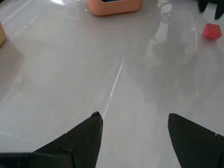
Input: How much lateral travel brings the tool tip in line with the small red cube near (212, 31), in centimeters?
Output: 19.3 cm to the right.
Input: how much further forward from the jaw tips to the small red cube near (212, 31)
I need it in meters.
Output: 0.289 m.
